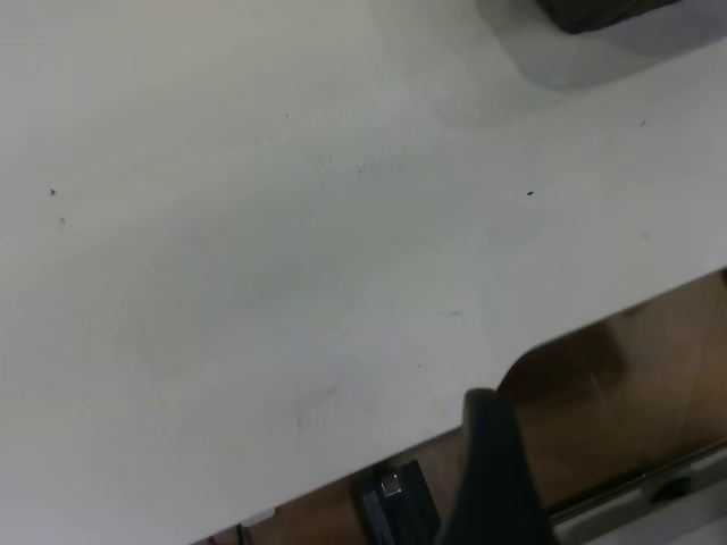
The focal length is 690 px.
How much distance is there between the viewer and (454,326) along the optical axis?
0.412 meters

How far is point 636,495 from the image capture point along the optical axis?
3.339 ft

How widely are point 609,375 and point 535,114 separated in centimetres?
89.9

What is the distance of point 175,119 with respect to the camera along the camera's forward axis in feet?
1.467

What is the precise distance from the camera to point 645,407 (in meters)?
1.234

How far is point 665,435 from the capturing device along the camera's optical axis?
1.225 meters

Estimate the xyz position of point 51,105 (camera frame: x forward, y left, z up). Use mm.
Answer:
(449, 204, 113)

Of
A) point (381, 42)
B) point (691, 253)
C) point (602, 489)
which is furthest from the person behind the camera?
point (602, 489)

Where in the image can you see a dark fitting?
[393,504]

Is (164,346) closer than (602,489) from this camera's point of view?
Yes

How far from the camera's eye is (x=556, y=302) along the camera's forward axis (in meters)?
0.416

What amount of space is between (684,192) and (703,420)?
949 millimetres

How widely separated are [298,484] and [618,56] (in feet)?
1.111

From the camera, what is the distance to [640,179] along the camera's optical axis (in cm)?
43.8

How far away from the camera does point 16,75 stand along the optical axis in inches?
17.88

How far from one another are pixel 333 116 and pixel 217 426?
206mm

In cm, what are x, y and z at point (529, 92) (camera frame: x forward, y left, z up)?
(45.3, -10.3, 12.2)
